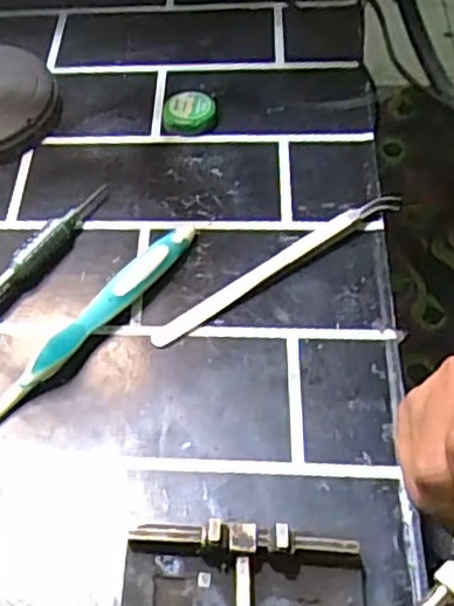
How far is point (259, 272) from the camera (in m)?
0.37
